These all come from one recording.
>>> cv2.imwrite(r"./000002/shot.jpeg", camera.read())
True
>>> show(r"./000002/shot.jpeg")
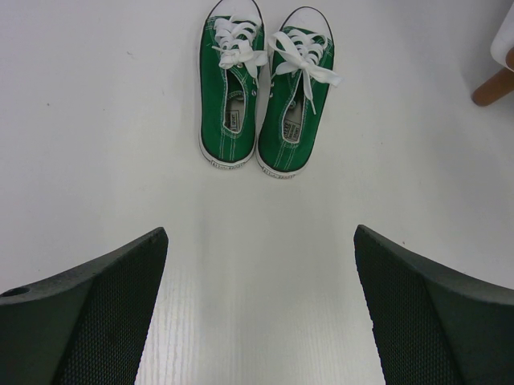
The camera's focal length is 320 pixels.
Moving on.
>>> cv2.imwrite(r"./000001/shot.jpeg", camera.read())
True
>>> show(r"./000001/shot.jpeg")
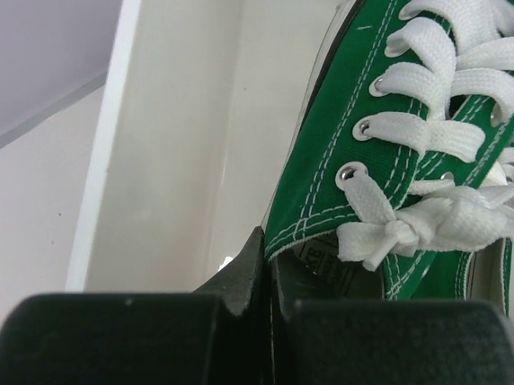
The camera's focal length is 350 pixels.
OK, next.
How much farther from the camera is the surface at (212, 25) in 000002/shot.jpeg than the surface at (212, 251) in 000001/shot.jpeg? 0.106m
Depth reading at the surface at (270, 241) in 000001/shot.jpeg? about 0.113m
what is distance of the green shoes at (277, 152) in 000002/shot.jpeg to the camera about 0.338m
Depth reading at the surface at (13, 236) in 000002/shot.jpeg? about 0.325m
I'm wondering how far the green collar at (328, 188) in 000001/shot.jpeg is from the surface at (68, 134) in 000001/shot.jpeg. about 0.642m
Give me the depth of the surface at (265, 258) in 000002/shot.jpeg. about 0.353m
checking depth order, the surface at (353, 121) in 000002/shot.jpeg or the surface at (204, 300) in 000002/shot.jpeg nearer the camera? the surface at (204, 300) in 000002/shot.jpeg
